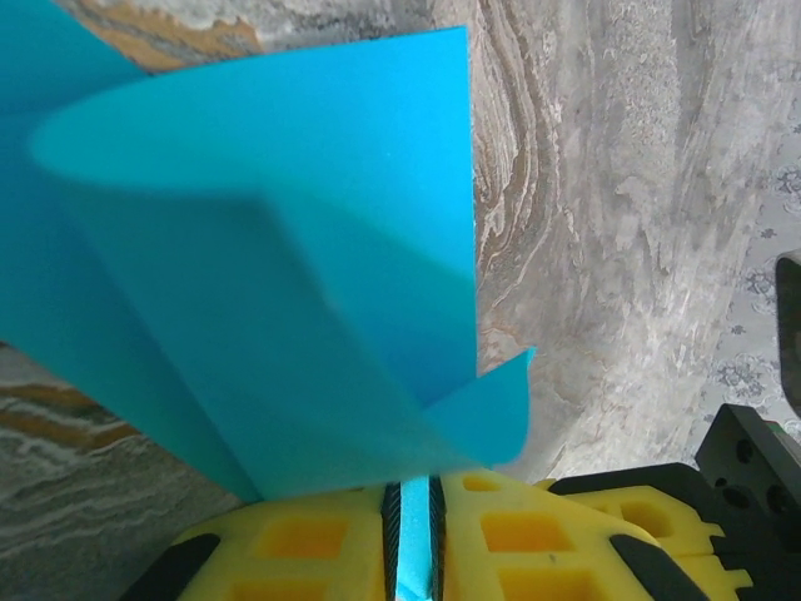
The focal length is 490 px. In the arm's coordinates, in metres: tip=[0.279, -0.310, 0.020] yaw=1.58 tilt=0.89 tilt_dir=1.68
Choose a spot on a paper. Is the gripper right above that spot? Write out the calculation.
Paper: at (273, 205)
Spot straight below the gripper: (399, 477)
Gap right in the picture ≈ -0.019 m
Gap up in the picture ≈ 0.055 m
Picture right, in the arm's axes = (cos(yaw), sin(yaw)) = (cos(1.58), sin(1.58)) = (-0.009, 1.000)
Picture up, in the arm's axes = (-sin(yaw), cos(yaw)) = (-1.000, -0.009)
Move = gap right × picture right + gap up × picture up = -0.019 × (-0.009, 1.000) + 0.055 × (-1.000, -0.009) = (-0.055, -0.019) m
New position = tip + move = (0.279, -0.310) + (-0.055, -0.019) = (0.224, -0.329) m
Length of the move = √((-0.055)² + (-0.019)²) = 0.058 m
Lined up (within 0.02 m)? 0.058 ≥ 0.02, so no
